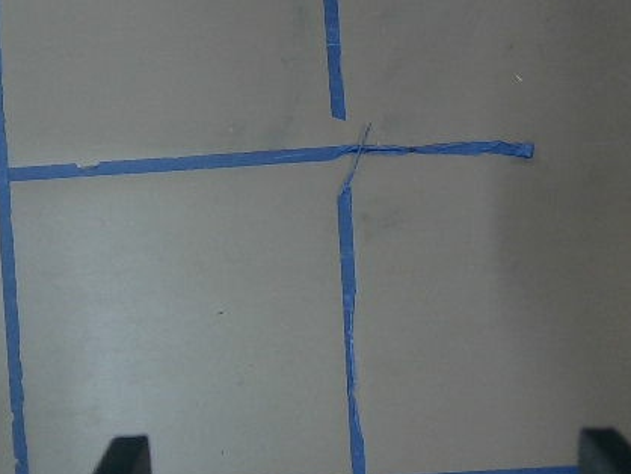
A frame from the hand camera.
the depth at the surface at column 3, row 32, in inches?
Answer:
19.3 inches
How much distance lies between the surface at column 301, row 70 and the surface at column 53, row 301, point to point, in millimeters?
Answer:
243 millimeters
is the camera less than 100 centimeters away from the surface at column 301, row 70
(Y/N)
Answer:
Y
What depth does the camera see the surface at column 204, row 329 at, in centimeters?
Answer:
50.7 centimeters
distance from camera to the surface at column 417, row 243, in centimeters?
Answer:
50.0 centimeters
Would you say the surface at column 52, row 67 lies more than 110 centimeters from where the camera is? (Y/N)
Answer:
N
